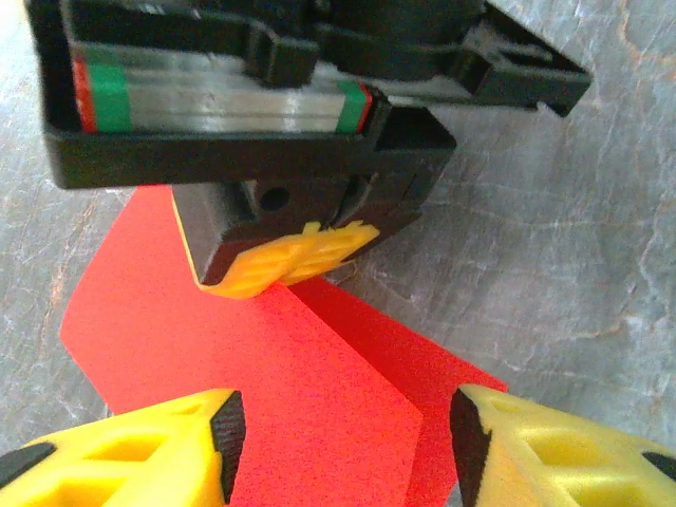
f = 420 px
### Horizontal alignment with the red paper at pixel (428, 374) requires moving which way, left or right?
I'm going with right.

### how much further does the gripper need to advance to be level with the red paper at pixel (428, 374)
2.9 centimeters forward.

